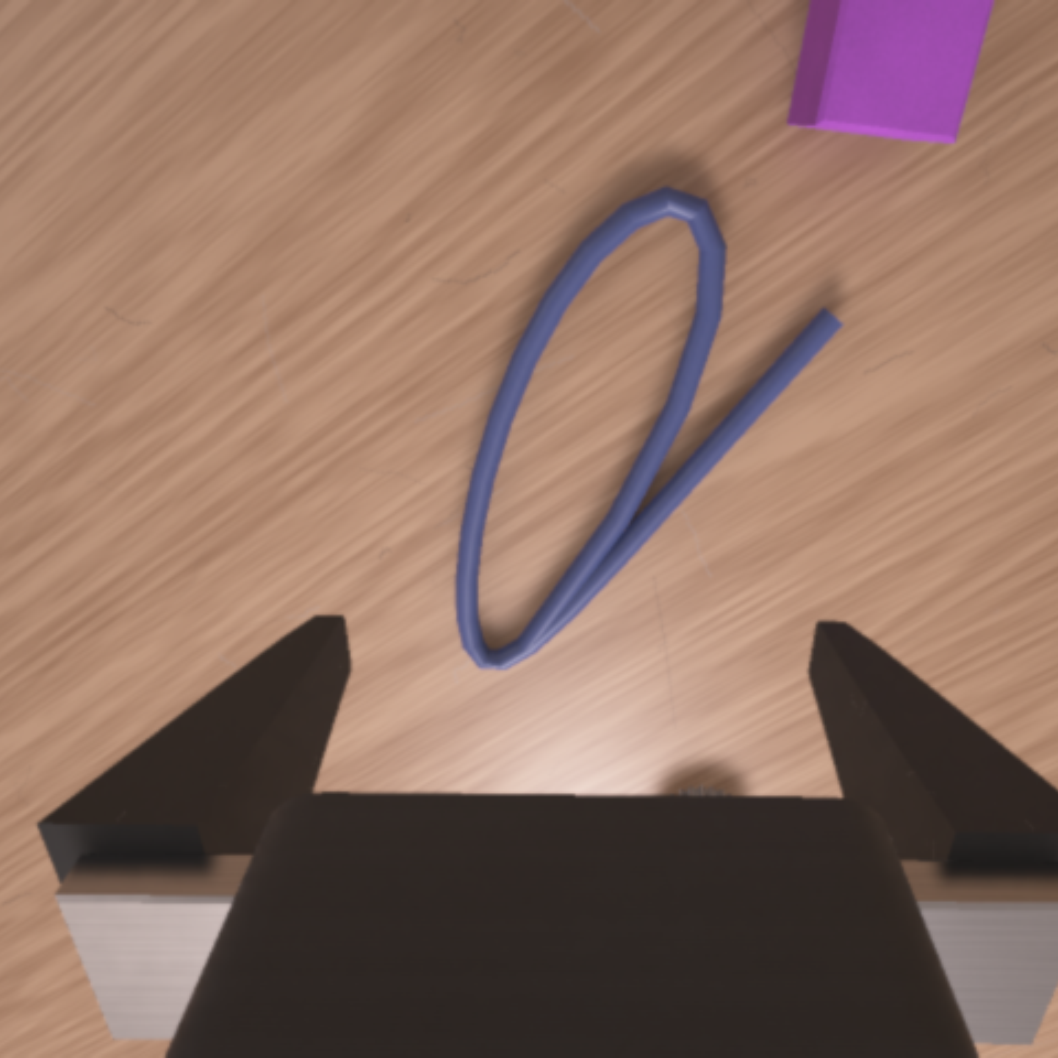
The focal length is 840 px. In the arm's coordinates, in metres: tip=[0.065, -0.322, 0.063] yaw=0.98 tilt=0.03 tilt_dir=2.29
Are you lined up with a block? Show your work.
Block: at (889, 67)
Where the gripper would land: (581, 449)
Error right in the picture ≈ 0.059 m
Error up in the picture ≈ 0.090 m
Picture right, in the arm's axes = (cos(yaw), sin(yaw)) = (cos(0.98), sin(0.98)) = (0.557, 0.830)
Picture up, in the arm's axes = (-sin(yaw), cos(yaw)) = (-0.830, 0.557)
Move = error right × picture right + error up × picture up = 0.059 × (0.557, 0.830) + 0.090 × (-0.830, 0.557) = (-0.042, 0.099) m
Target = tip + move = (0.065, -0.322) + (-0.042, 0.099) = (0.023, -0.223) m
Distance to move = √((-0.042)² + 0.099²) = 0.108 m
Lined up (within 0.02 m)? 0.108 ≥ 0.02, so no
